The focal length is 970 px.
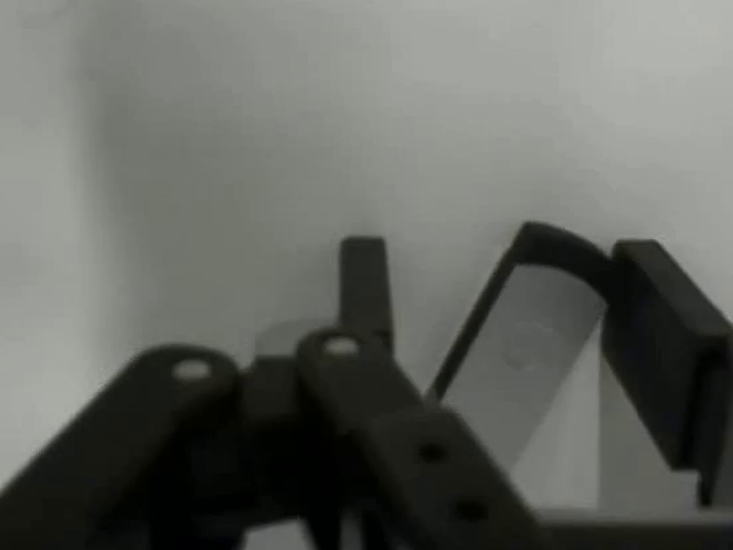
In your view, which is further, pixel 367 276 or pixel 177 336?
pixel 177 336

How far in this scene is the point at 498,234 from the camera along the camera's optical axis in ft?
0.536

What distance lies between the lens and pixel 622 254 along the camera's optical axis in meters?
0.164

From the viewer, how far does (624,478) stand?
7.15 inches

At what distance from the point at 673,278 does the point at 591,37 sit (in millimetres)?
39

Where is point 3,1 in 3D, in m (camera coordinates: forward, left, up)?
(0.147, 0.056, 0.042)

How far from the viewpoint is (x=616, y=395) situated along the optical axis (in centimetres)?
17.5

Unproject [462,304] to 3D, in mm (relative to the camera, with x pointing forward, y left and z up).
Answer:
(168, -16, -5)

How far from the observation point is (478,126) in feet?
0.514

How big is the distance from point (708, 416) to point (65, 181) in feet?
0.342

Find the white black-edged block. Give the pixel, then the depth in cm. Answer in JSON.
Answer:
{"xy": [525, 340], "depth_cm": 16.6}

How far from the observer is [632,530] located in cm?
9.7

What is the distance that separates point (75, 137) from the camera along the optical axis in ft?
0.509

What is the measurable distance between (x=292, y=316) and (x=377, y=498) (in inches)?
3.00

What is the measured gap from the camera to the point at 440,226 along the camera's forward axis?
16.3cm

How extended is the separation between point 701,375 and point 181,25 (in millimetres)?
92
